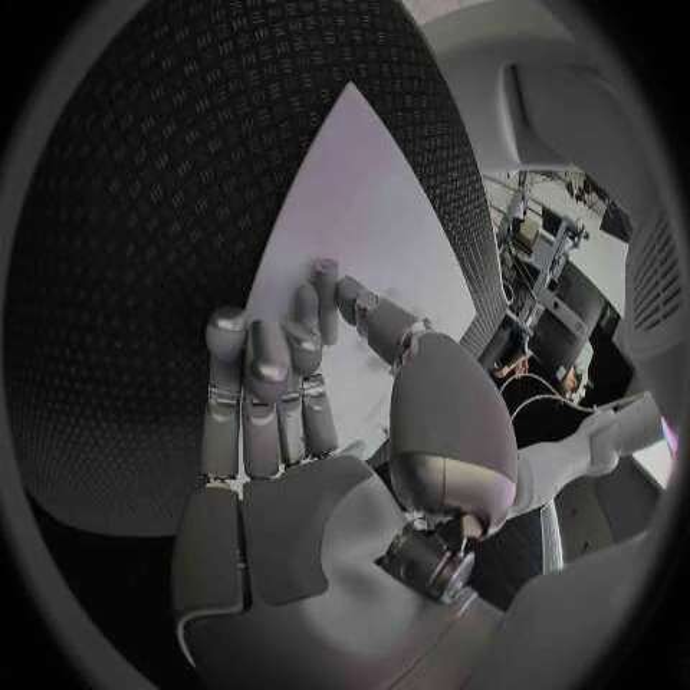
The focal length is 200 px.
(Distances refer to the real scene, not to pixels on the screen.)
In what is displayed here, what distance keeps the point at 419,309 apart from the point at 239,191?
19.4cm

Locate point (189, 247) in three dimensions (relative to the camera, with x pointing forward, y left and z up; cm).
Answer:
(8.0, 8.1, 4.1)

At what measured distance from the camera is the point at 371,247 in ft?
0.442

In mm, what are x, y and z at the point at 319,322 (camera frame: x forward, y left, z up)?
(143, 14, 13)

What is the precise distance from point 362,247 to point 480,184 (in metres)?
0.171

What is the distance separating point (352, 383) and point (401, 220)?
0.143 meters

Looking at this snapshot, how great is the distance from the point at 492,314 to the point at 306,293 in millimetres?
532

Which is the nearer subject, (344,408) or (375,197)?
(375,197)

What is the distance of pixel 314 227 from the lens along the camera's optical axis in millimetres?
107

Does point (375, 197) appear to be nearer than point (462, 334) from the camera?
Yes

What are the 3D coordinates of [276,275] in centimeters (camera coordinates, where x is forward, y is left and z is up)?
(11.1, 3.8, 3.3)

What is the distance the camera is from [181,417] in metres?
0.128

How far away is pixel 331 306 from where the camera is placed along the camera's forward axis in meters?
0.136

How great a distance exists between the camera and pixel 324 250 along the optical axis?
0.118 meters

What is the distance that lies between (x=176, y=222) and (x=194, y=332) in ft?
0.185

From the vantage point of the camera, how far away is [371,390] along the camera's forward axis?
9.83 inches

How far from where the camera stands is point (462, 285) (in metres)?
0.240

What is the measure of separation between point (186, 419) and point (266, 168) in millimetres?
164

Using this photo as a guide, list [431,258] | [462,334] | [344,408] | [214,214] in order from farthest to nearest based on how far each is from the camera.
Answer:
[462,334]
[344,408]
[431,258]
[214,214]

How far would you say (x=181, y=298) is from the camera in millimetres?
90

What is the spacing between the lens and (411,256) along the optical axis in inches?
6.28

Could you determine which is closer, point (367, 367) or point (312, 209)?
point (312, 209)

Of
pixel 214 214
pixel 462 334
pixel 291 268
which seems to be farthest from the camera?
pixel 462 334
